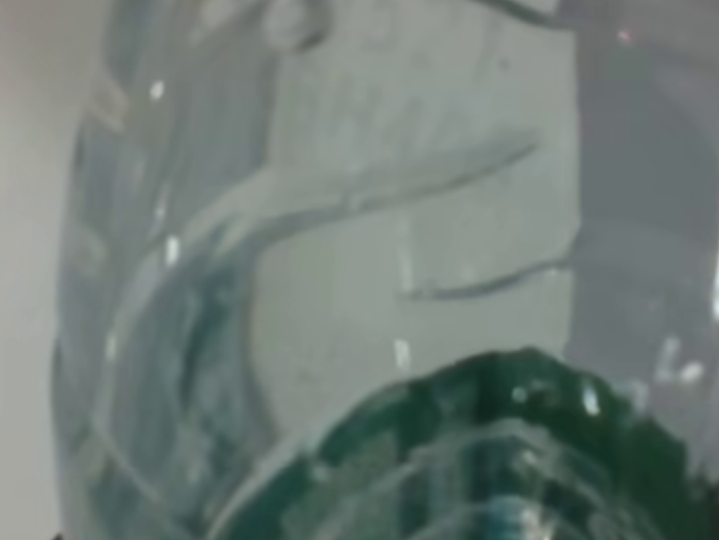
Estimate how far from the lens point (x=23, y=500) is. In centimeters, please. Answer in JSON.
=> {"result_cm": 25.5}
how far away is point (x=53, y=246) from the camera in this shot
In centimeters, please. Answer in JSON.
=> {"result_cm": 23.8}
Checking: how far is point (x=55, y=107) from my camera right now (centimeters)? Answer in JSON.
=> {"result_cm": 22.7}
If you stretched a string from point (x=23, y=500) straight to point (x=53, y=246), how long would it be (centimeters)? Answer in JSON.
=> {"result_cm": 5.6}
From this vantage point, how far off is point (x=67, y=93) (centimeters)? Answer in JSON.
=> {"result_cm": 22.8}
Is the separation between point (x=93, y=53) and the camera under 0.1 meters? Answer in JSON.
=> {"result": false}
